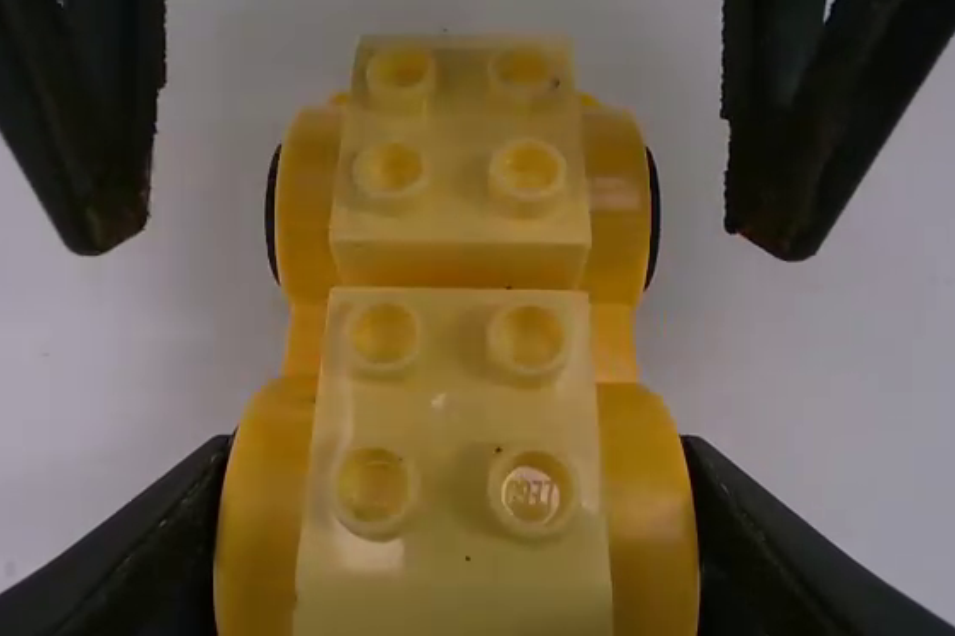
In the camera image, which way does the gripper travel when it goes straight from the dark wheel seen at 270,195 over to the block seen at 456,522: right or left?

right

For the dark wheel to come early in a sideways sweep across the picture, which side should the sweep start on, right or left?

left

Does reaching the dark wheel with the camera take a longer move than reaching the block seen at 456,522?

yes

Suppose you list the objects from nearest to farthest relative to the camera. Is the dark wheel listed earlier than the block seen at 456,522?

no

